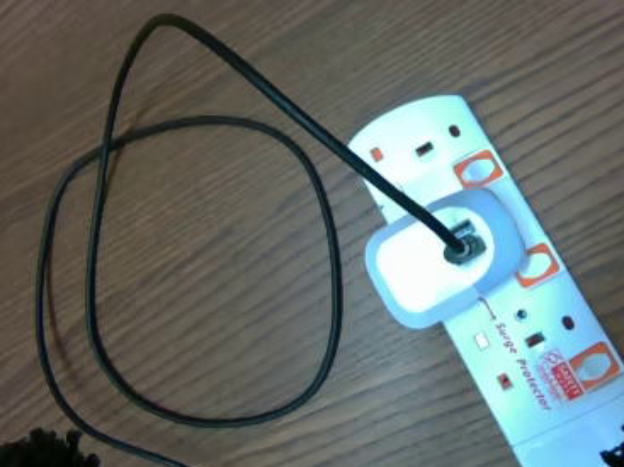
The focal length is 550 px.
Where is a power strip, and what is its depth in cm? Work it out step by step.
Pixel: (555, 384)
Endpoints: (445, 325), (560, 261)
Apparent size = sqrt((560 - 445)^2 + (325 - 261)^2) = 132 px
Actual size ≈ 6.4 cm
Distance from the camera = focal length * actual size / apparent size = 550 * 6.4 / 132 = 26.7 cm
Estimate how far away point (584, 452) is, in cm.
25.5
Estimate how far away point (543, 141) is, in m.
0.291
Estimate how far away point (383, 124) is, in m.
0.287
